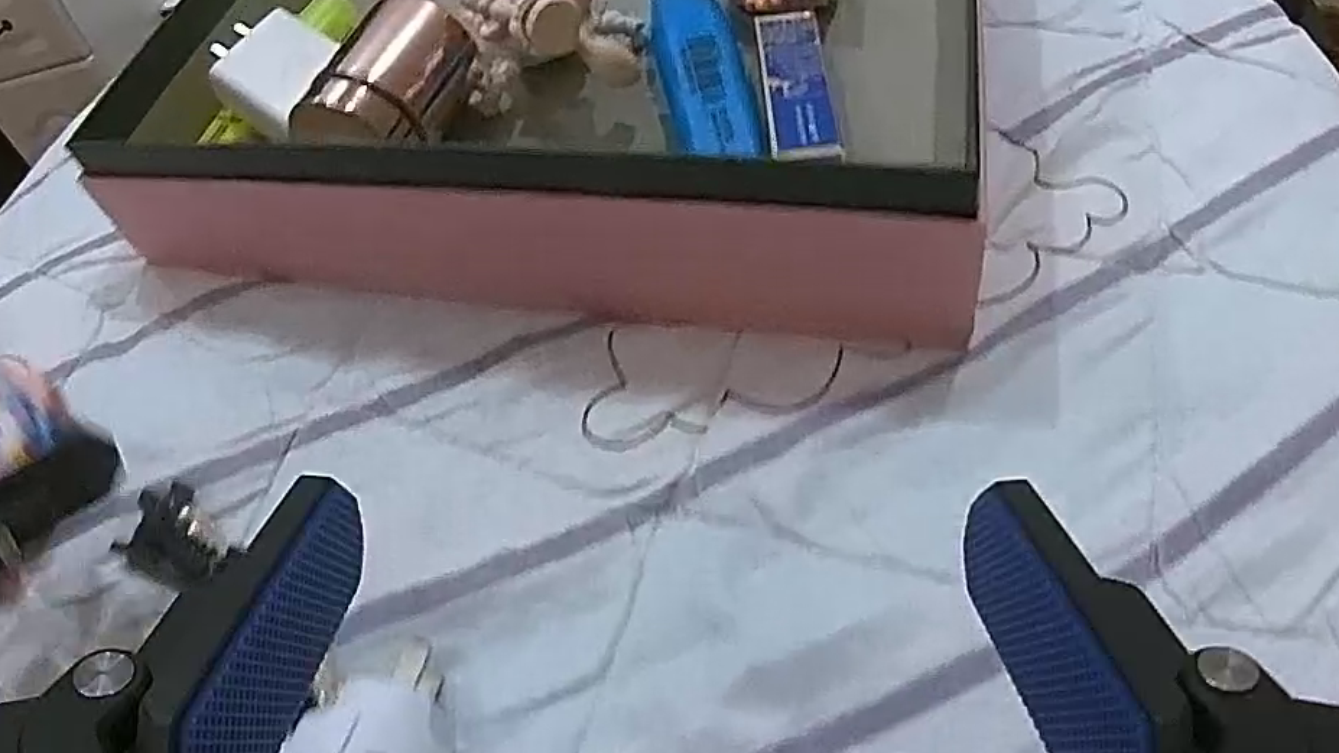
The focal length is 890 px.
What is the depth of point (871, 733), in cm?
15.6
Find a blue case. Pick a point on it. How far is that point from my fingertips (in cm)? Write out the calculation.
Where the fingertips would meet: at (664, 504), depth ≈ 12.9 cm
Blue case: at (705, 64), depth ≈ 26.8 cm
Forward = object depth - fingertip depth = 26.8 - 12.9 = 13.9 cm
Right of the fingertips ≈ 1.4 cm
Down from the fingertips ≈ -9.6 cm
Distance = sqrt(forward^2 + right^2 + down^2) = sqrt(13.9^2 + 1.4^2 + (-9.6)^2) = 17.0 cm
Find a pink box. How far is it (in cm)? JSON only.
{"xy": [532, 237], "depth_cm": 22.2}
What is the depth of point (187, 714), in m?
0.07
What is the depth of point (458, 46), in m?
0.28
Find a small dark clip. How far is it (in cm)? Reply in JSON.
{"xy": [178, 534], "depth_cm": 20.6}
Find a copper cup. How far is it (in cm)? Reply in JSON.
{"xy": [387, 85], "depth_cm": 25.8}
